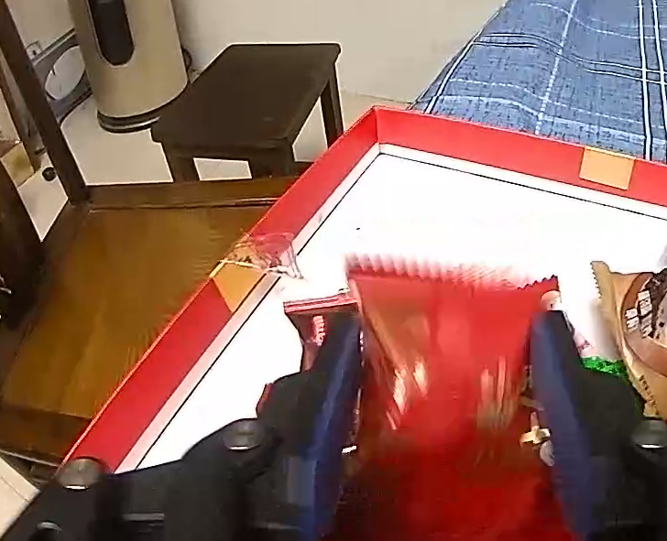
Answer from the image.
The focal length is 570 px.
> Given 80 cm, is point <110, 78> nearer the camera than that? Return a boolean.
false
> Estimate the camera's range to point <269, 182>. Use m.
0.790 m
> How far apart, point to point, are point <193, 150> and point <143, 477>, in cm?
88.2 cm
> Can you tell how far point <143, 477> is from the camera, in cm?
8.3 cm
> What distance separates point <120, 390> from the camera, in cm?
17.9 cm
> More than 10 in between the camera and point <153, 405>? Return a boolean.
false
